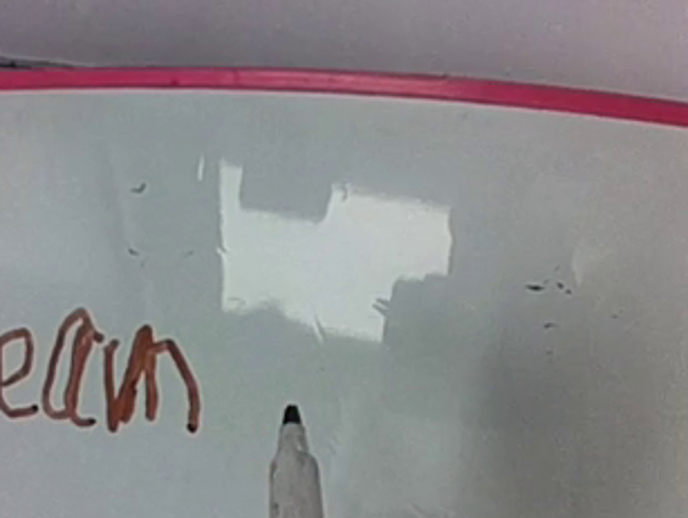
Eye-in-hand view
- From the point at (563,21), how far is the point at (597,131), in m? Reply in plain English.
- Straight line: 0.419 m.
- Say how far the point at (144,512) is from the point at (68,312). Measure in m. Reply in plain English.
- Roughly 0.063 m in a straight line.
- Compute the depth of the point at (344,467) in camera coordinates. Measure in m. Reply in plain English.
- Maybe 0.202 m.
- Looking at this photo, what's the depth of the point at (144,512), in m? Reply in plain English.
- About 0.214 m from the camera.
- Which lies at the greater depth: the point at (263,344) or the point at (563,21)? Reply in plain English.
- The point at (563,21) lies farther out.
